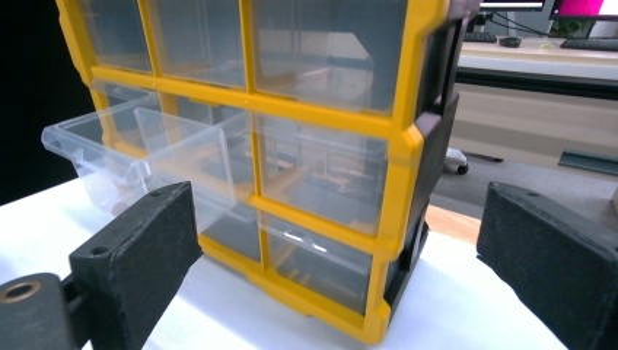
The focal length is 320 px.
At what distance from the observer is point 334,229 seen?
0.842 feet

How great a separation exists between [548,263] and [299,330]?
0.896 feet

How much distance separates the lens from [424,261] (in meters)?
0.386

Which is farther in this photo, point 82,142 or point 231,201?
point 231,201

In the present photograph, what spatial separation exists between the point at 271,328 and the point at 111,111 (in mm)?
249

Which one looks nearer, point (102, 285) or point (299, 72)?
point (102, 285)

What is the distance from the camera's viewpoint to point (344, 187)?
0.790 feet

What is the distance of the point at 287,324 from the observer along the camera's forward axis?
309 millimetres

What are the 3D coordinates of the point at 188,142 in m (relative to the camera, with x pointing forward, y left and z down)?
(0.215, 0.082, -0.022)

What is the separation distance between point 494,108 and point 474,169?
0.835m

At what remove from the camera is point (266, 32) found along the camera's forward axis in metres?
0.227

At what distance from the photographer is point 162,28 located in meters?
0.283

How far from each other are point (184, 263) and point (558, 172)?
2.474 metres

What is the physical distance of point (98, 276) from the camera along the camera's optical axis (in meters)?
0.060

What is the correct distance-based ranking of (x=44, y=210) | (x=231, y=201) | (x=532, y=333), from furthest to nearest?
1. (x=44, y=210)
2. (x=532, y=333)
3. (x=231, y=201)

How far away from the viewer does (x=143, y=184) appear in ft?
0.644

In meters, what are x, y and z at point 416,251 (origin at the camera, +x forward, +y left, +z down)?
(0.326, -0.111, 0.079)

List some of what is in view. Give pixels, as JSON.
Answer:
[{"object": "drawer", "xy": [137, 156]}]
